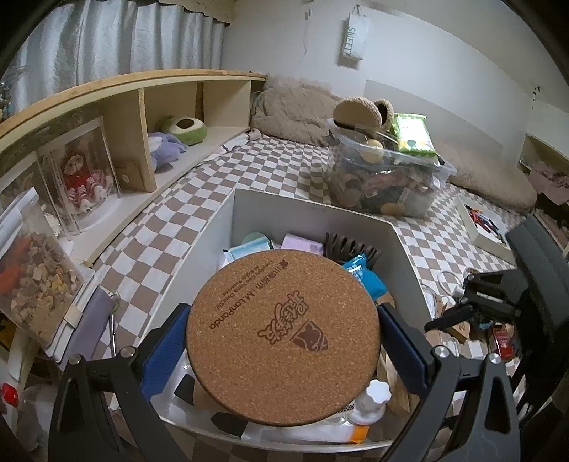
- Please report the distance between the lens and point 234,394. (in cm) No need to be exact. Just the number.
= 7
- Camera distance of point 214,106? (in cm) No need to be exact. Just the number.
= 89
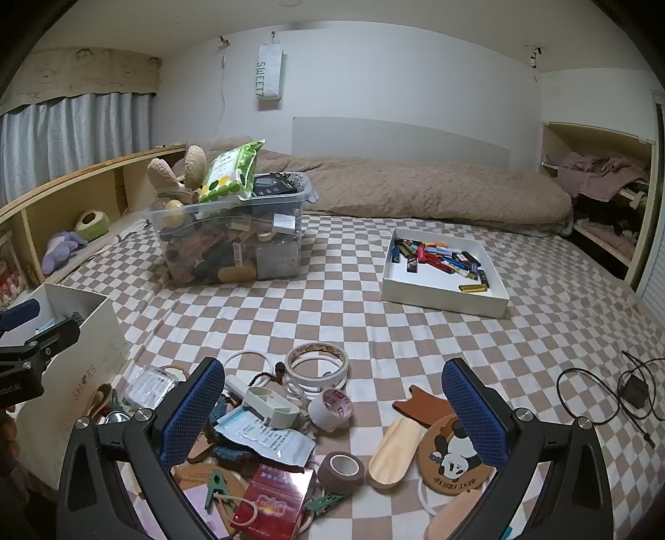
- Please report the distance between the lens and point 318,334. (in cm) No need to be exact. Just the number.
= 42
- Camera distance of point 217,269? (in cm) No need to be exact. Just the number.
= 54
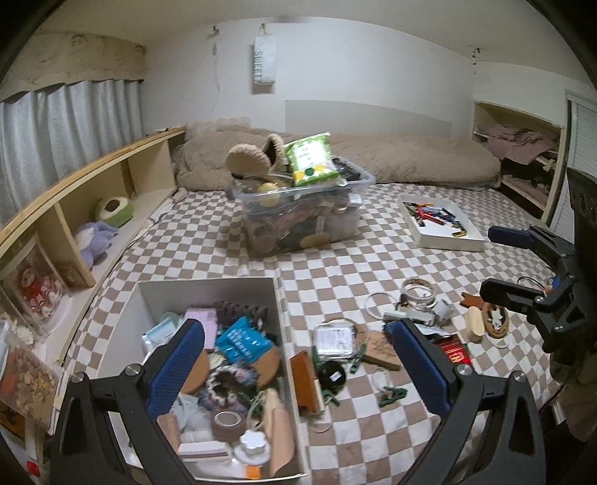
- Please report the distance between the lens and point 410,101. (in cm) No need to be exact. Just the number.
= 108
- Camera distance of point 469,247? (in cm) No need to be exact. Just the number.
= 60
